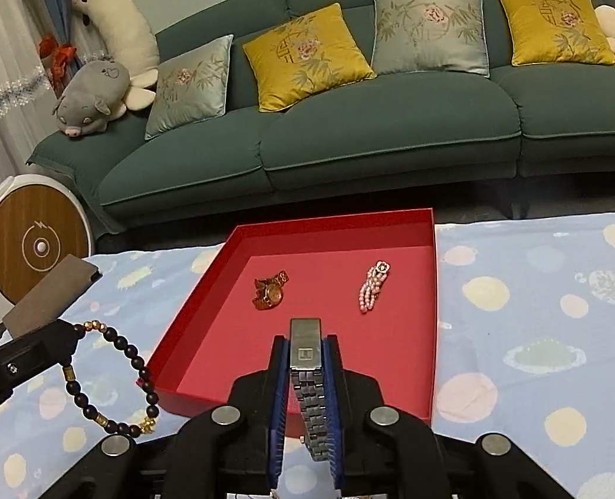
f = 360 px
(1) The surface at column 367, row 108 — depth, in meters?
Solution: 0.933 m
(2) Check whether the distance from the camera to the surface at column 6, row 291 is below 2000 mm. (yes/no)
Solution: yes
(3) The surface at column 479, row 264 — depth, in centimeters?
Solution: 35.1 cm
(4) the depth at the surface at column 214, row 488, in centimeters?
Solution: 5.7 cm
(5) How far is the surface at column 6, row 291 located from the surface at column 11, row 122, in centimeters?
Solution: 84.6 cm
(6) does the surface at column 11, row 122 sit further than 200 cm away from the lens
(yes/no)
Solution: no
